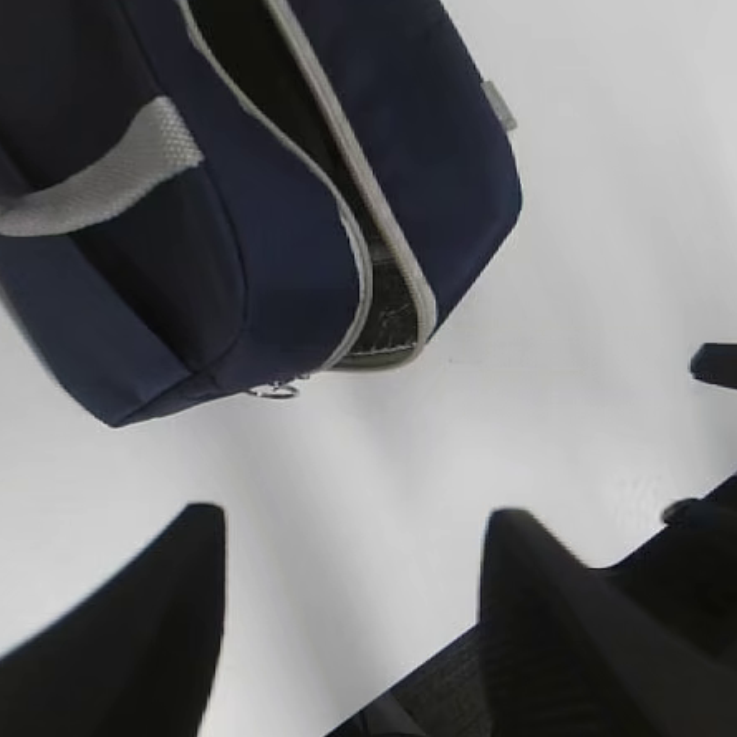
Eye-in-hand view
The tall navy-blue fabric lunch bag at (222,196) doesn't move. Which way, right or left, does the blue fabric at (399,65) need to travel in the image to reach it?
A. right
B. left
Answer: B
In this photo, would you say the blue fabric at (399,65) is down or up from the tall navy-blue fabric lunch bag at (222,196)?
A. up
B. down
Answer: A
